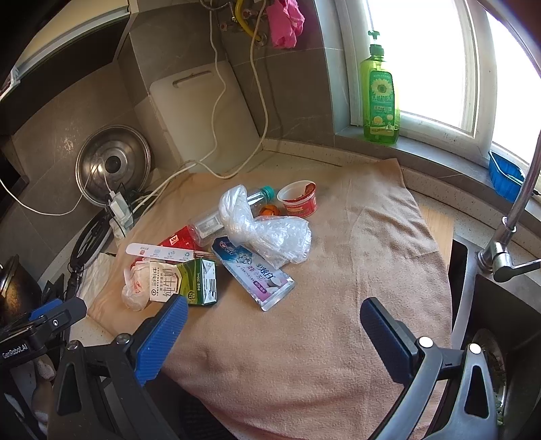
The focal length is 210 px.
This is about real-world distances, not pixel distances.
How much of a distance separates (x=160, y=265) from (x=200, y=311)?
0.094 meters

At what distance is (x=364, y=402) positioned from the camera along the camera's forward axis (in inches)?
5.97

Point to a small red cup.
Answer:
(298,199)

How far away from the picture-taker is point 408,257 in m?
0.266

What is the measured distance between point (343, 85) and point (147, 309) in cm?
68.4

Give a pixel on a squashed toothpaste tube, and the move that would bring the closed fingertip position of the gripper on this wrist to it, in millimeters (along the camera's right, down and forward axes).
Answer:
(254, 272), offset (-27, 18, 164)

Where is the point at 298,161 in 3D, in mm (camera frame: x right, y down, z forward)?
(77, -216, 588)

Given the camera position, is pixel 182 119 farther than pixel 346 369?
Yes

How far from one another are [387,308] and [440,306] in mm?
83

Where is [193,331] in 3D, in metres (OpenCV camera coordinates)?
(-0.111, 0.137, 0.257)

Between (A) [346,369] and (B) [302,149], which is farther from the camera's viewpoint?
(B) [302,149]

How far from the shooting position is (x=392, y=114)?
13.99 inches

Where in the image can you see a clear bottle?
(210,223)

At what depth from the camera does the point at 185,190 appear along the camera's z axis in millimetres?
550

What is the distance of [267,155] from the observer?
2.158ft

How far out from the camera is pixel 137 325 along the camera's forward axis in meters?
0.278

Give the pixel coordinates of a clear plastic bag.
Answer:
[267, 230]

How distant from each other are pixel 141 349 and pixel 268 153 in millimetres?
684

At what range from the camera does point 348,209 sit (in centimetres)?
36.4

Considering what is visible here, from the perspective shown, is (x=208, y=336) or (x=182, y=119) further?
(x=182, y=119)

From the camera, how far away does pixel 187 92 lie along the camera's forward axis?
0.457 m
